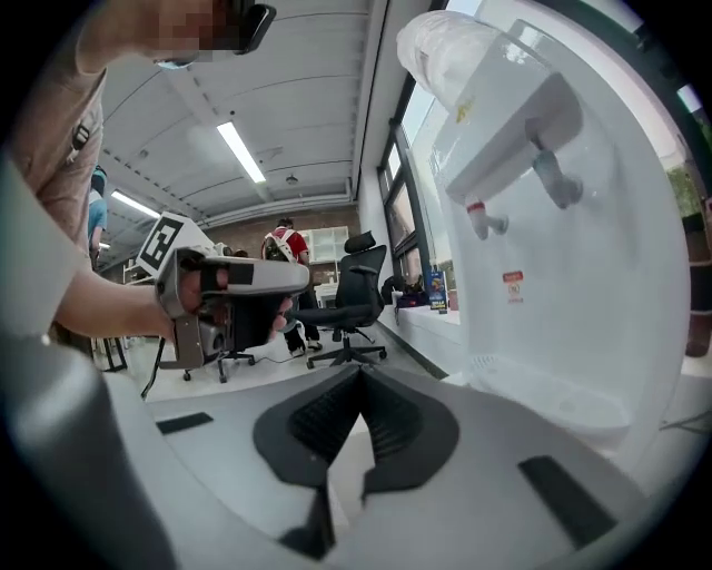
Distance (the spot at pixel [407, 190], the spot at pixel [334, 253]) (meters): 1.96
depth at the spot at pixel [278, 193] (meters): 3.15
the spot at pixel [334, 253] z-depth (meters): 3.20
camera-to-spot at pixel [444, 285] distance (meters): 1.13
estimated depth of the spot at pixel [407, 190] (meters): 1.53
the spot at pixel [385, 233] depth value (meters): 2.43
measured depth of the spot at pixel [371, 198] (meters): 2.46
the spot at pixel [375, 155] z-depth (meters): 2.20
